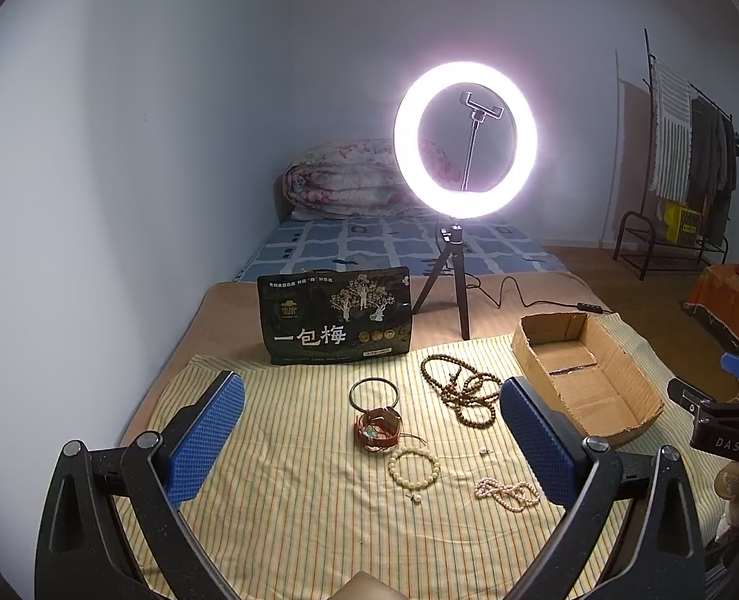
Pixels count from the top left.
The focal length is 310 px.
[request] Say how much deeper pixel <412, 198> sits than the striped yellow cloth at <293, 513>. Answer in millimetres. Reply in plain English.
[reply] The additional distance from the camera to pixel <412, 198>, beyond the striped yellow cloth at <293, 513>, is 986 mm.
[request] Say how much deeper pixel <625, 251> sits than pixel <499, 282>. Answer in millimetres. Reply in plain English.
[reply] The additional distance from the camera to pixel <625, 251>, beyond pixel <499, 282>, is 1017 mm.
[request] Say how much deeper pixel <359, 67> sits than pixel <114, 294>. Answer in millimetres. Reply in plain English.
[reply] The additional distance from the camera to pixel <359, 67>, beyond pixel <114, 294>, is 939 mm.
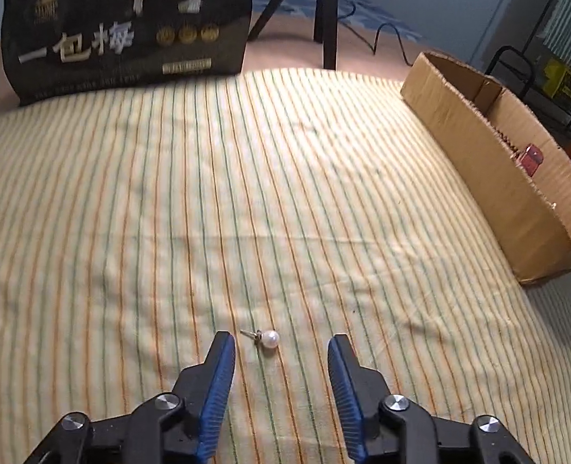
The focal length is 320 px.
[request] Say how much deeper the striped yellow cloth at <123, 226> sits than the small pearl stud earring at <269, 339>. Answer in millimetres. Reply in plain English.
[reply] The additional distance from the camera to the striped yellow cloth at <123, 226>, beyond the small pearl stud earring at <269, 339>, is 23 mm.
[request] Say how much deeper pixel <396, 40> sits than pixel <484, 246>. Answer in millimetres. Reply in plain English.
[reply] The additional distance from the camera to pixel <396, 40>, beyond pixel <484, 246>, is 312 mm.
